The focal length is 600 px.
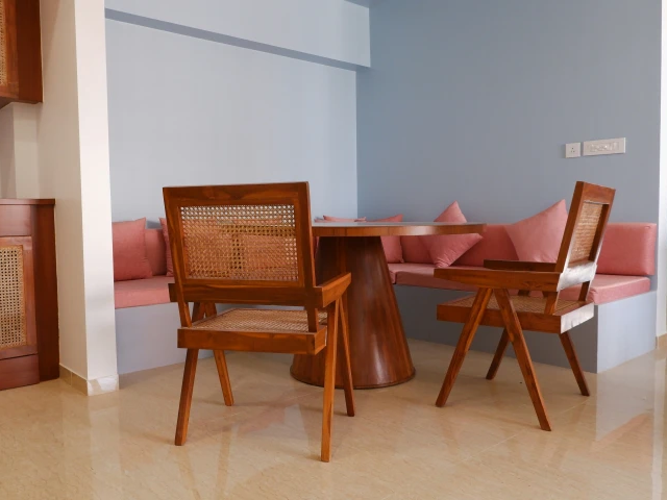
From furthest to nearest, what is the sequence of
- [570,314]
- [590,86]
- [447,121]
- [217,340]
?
[447,121], [590,86], [570,314], [217,340]

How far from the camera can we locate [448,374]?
2.58 metres

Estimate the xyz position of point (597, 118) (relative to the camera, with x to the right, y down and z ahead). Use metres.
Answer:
(1.70, -0.85, 3.98)

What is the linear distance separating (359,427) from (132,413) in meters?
0.96

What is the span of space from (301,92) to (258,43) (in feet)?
2.18

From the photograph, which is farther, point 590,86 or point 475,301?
point 590,86

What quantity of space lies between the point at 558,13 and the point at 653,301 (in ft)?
6.56

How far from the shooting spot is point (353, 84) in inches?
218

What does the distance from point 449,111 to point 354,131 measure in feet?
3.39

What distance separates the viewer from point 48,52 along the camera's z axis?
2.95 metres

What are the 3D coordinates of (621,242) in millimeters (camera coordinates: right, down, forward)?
(1752, -47, 3780)

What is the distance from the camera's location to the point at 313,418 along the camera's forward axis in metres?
2.44

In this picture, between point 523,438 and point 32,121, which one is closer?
point 523,438

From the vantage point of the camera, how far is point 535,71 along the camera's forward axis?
169 inches

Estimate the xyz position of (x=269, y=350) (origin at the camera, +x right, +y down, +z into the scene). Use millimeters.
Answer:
(-216, 337, 2013)

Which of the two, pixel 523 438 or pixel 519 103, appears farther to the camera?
pixel 519 103

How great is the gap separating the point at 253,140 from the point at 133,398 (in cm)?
254

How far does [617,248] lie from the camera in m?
3.79

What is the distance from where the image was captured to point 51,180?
300cm

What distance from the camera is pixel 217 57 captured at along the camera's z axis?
446 cm

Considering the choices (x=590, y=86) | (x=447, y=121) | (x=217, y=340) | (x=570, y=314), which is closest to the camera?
(x=217, y=340)

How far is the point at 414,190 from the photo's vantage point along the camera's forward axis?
5076mm

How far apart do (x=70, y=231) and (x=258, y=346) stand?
1372mm
